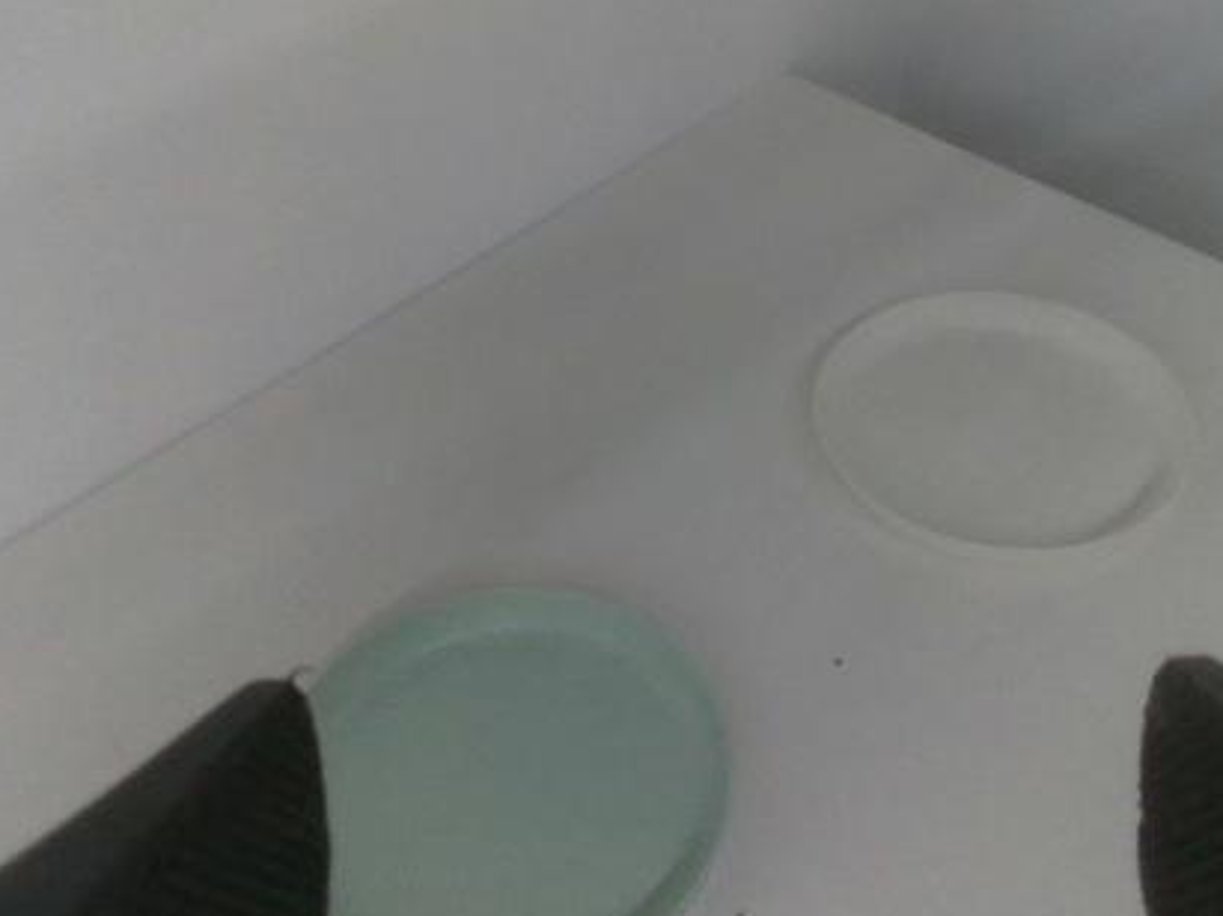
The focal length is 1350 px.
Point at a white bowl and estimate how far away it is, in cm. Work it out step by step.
Pixel: (1001, 423)
Edge pixels: (813, 420), (1188, 420)
Size in the image = 1188 - 813 = 375 px
Real size ≈ 18.7 cm
Distance from the camera = focal length × real size / size in the image = 1350 × 18.7 / 375 = 67.3 cm
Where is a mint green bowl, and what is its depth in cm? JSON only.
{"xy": [513, 777], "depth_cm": 58.2}
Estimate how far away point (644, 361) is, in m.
0.767
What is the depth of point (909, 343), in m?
0.742
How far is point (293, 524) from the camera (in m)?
0.691
